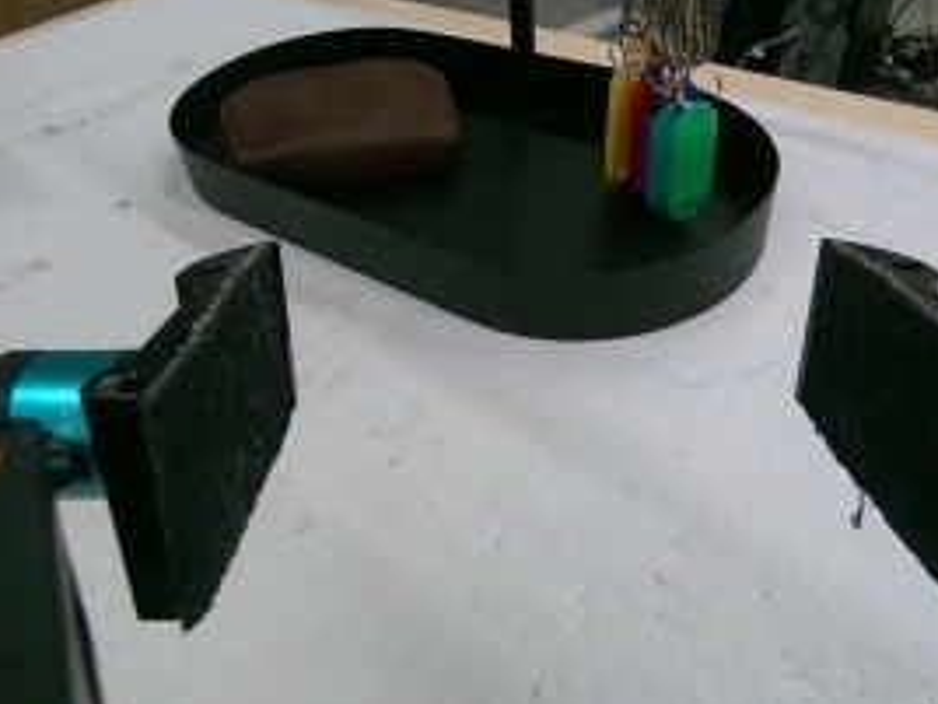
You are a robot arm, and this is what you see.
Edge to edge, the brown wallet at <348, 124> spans 10.1 cm.
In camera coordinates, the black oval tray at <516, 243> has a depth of 31.0 cm.
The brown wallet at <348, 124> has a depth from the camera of 34.0 cm.
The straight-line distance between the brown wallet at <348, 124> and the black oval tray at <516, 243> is 9.8 cm.
